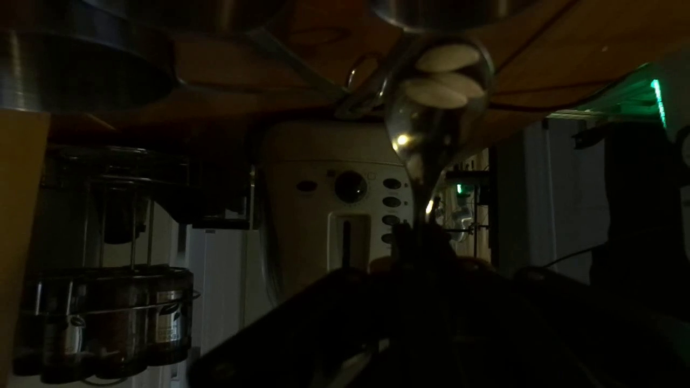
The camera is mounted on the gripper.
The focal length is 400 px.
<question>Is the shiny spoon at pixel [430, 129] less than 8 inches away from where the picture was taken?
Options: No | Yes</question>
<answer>Yes</answer>
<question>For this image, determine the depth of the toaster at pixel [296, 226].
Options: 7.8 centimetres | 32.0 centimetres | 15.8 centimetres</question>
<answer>32.0 centimetres</answer>
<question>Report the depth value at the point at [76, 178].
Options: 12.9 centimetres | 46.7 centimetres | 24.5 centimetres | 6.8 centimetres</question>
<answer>46.7 centimetres</answer>
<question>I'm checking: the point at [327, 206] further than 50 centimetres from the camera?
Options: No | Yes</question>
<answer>No</answer>
